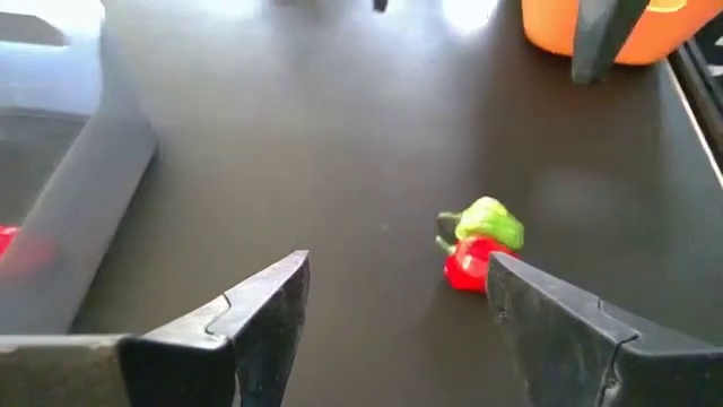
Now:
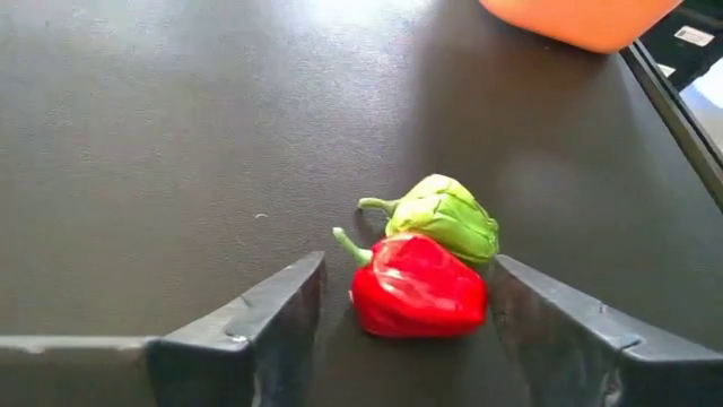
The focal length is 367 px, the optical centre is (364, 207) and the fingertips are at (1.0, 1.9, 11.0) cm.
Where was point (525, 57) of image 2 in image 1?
[564, 80]
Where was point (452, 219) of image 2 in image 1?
[493, 226]
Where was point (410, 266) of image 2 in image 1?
[478, 253]
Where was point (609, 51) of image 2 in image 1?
[649, 62]
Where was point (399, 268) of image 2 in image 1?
[472, 255]
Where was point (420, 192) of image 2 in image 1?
[473, 210]
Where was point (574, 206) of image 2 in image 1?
[593, 209]
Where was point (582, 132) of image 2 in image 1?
[609, 146]
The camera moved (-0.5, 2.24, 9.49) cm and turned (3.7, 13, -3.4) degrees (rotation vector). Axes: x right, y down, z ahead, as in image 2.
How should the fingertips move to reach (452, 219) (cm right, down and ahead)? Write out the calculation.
In image 1: (493, 226)
Lens distortion: small
With the camera's turn undone = (493, 226) rotated by (-3.7, -13, 3.4) degrees = (403, 253)
Parallax in x = 403 - 452 = -49 px
Pixels from centre = 403 - 364 = 39 px
Depth = (focal length * move right - pixels from centre * move ahead) / parallax = (367 * (-0.5) - 39 * 9.49) / (-49) = (-183.5 - 370.11) / (-49) = -553.61 / (-49) = 11.3 cm
Right of the camera = (x - centre x) * depth / focal length = (452 - 364) * 11.3 / 367 = 2.7 cm
Down from the camera = (y - centre y) * depth / focal length = (219 - 207) * 11.3 / 367 = 0.4 cm
From the fingertips = (right, down, depth) - fingertips = (2.7, 0.4, 11.3) - (1.0, 1.9, 11.0) = (1.7, -1.5, 0.3) cm
Between the fingers? maybe
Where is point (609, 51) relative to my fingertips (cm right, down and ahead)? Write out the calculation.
In image 1: (649, 62)
Lens distortion: small
With the camera's turn undone = (649, 62) rotated by (-3.7, -13, 3.4) degrees = (536, 118)
Parallax in x = 536 - 609 = -73 px
Pixels from centre = 536 - 364 = 172 px
Depth = (focal length * move right - pixels from centre * move ahead) / parallax = (367 * (-0.5) - 172 * 9.49) / (-73) = (-183.5 - 1632.28) / (-73) = -1815.78 / (-73) = 24.9 cm
Right of the camera: about 16.9 cm
Down from the camera: about -10.7 cm
From the fingertips = (right, down, depth) - fingertips = (16.9, -10.7, 24.9) - (1.0, 1.9, 11.0) = (15.9, -12.6, 13.9) cm
Between the fingers? no
